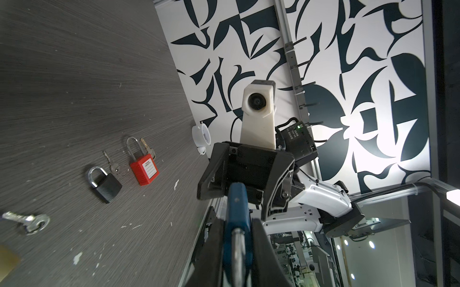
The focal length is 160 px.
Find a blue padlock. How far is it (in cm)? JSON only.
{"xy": [238, 206], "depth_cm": 8.4}
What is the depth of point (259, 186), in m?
0.196
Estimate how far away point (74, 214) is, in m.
0.198
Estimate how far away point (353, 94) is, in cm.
66.1
